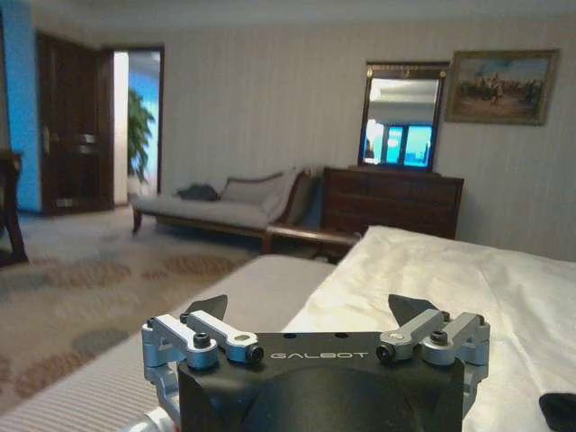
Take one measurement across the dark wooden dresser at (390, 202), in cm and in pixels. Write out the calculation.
Actual size ≈ 109.9 cm
Opposite edges: (323, 198), (458, 206)
Apparent size = sqrt((458 - 323)^2 + (206 - 198)^2) = 135 px
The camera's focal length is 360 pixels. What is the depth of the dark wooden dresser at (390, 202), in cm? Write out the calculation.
Depth = focal length * actual size / apparent size = 360 * 109.9 / 135 = 293.1 cm
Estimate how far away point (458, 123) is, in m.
3.158
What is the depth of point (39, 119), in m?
3.638
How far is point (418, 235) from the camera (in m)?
1.533
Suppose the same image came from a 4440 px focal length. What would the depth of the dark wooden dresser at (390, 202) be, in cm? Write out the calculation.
Depth = focal length * actual size / apparent size = 4440 * 109.9 / 135 = 3614.5 cm
